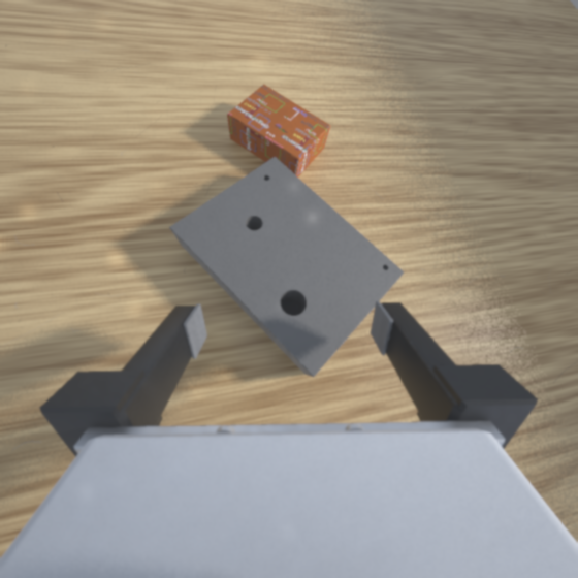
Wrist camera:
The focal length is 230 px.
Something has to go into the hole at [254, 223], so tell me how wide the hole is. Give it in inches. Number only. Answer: 0.5
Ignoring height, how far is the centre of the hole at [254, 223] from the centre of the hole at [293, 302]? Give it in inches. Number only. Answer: 2.5
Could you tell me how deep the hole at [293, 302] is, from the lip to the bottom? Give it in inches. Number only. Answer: 0.9
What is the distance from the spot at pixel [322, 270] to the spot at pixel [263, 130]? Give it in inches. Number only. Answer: 5.2
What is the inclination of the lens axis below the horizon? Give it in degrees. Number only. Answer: 71
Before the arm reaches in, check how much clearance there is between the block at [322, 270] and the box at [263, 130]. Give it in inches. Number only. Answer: 0.5
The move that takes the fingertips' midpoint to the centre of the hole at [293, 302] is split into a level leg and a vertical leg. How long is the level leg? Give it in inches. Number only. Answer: 0.6
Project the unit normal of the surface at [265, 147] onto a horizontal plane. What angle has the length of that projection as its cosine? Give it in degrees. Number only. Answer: 0
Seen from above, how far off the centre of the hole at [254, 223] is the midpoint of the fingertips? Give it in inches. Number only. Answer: 2.9
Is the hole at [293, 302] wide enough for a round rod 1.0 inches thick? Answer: no
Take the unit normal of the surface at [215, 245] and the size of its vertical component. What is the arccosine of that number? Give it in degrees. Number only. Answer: 0
